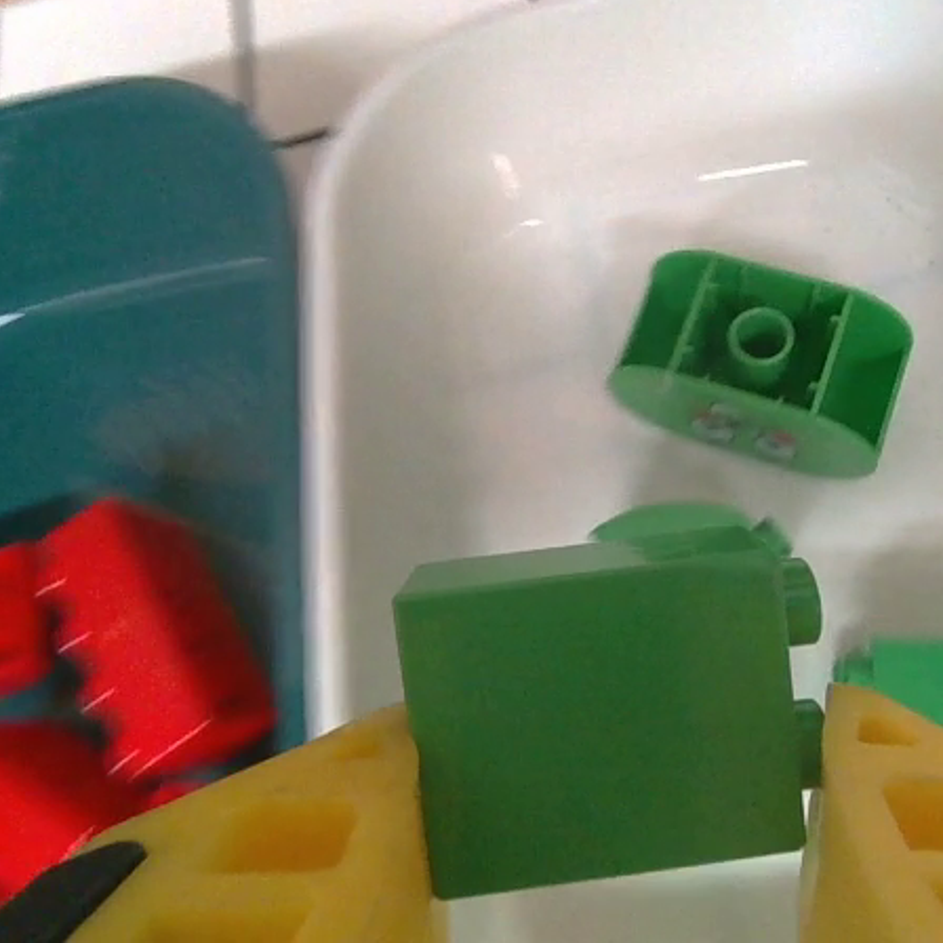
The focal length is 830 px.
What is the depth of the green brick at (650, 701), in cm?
7.9
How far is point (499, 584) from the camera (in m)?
0.081
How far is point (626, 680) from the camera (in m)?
0.080
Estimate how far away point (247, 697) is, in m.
0.196
